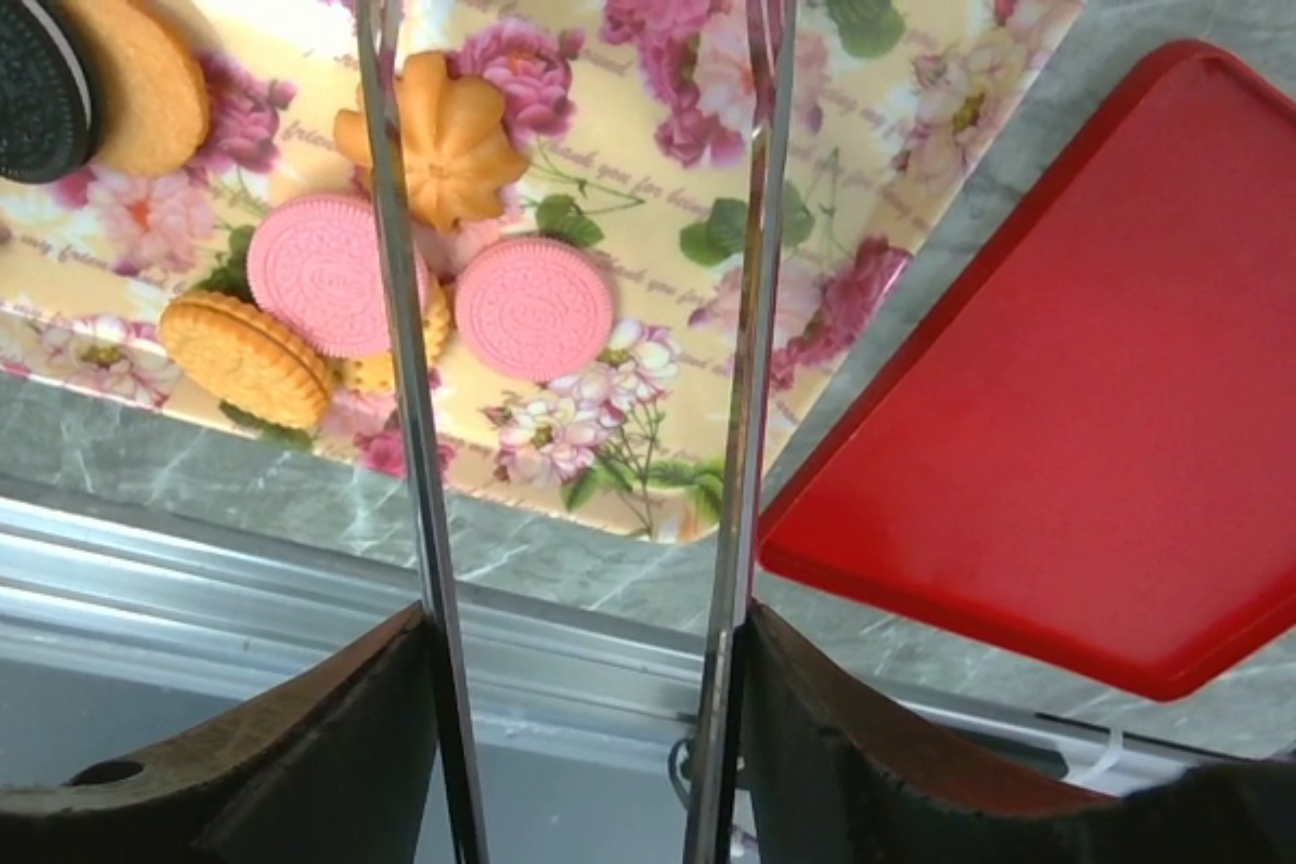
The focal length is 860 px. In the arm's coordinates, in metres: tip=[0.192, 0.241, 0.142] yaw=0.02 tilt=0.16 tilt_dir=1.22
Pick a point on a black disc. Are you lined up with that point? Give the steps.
Black disc: pixel (3, 76)
Going straight down, the gripper lands at: (578, 300)
Offset right in the picture: about -0.121 m
Offset up in the picture: about 0.064 m
Picture right, in the arm's axes = (cos(yaw), sin(yaw)) = (cos(0.02), sin(0.02)) = (1.000, 0.020)
Picture up, in the arm's axes = (-sin(yaw), cos(yaw)) = (-0.020, 1.000)
Move = offset right * picture right + offset up * picture up = -0.121 * (1.000, 0.020) + 0.064 * (-0.020, 1.000) = (-0.122, 0.062) m
New position = tip + move = (0.192, 0.241) + (-0.122, 0.062) = (0.070, 0.303) m
Distance to move = sqrt((-0.122)^2 + 0.062^2) = 0.137 m
Lined up (within 0.02 m)? 0.137 >= 0.02, so no
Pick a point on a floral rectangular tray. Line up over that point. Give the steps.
Floral rectangular tray: pixel (629, 92)
Going straight down, the gripper lands at: (578, 300)
Offset right in the picture: about 0.014 m
Offset up in the picture: about 0.053 m
Picture right, in the arm's axes = (cos(yaw), sin(yaw)) = (cos(0.02), sin(0.02)) = (1.000, 0.020)
Picture up, in the arm's axes = (-sin(yaw), cos(yaw)) = (-0.020, 1.000)
Move = offset right * picture right + offset up * picture up = 0.014 * (1.000, 0.020) + 0.053 * (-0.020, 1.000) = (0.013, 0.053) m
New position = tip + move = (0.192, 0.241) + (0.013, 0.053) = (0.205, 0.294) m
Distance to move = sqrt(0.013^2 + 0.053^2) = 0.055 m
Already lined up (within 0.02 m)? 0.055 >= 0.02, so no
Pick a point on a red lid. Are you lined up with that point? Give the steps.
Red lid: pixel (1058, 486)
Going straight down, the gripper lands at: (578, 300)
Offset right in the picture: about 0.173 m
Offset up in the picture: about -0.088 m
Picture right, in the arm's axes = (cos(yaw), sin(yaw)) = (cos(0.02), sin(0.02)) = (1.000, 0.020)
Picture up, in the arm's axes = (-sin(yaw), cos(yaw)) = (-0.020, 1.000)
Move = offset right * picture right + offset up * picture up = 0.173 * (1.000, 0.020) + (-0.088) * (-0.020, 1.000) = (0.175, -0.085) m
New position = tip + move = (0.192, 0.241) + (0.175, -0.085) = (0.367, 0.156) m
Distance to move = sqrt(0.175^2 + (-0.085)^2) = 0.195 m
Lined up (within 0.02 m)? 0.195 >= 0.02, so no
